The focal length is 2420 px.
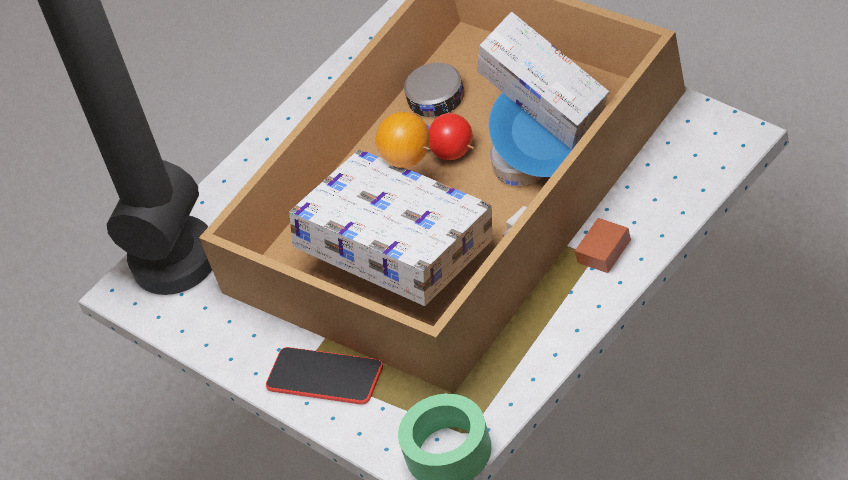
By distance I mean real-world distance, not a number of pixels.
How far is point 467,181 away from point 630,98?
268mm

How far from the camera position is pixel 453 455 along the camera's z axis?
305.6 centimetres

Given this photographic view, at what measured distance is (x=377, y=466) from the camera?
3.13 meters

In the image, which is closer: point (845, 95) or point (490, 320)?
point (490, 320)

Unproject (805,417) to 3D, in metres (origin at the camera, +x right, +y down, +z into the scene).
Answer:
(0.606, 0.282, 3.838)

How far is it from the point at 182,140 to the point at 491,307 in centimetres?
147.9

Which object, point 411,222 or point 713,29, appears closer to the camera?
point 411,222

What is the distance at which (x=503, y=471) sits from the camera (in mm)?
3888

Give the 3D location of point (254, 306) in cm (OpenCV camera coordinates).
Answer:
(-23.5, 9.2, 335.1)

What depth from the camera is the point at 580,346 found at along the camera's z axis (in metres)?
3.19

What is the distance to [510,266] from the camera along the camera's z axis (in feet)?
10.49

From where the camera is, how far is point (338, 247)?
10.678ft

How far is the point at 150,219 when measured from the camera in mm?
3291

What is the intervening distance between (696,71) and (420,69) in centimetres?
98.3

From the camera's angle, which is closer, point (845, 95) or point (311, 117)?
point (311, 117)

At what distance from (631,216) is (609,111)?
149 mm

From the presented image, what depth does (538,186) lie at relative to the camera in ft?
11.12
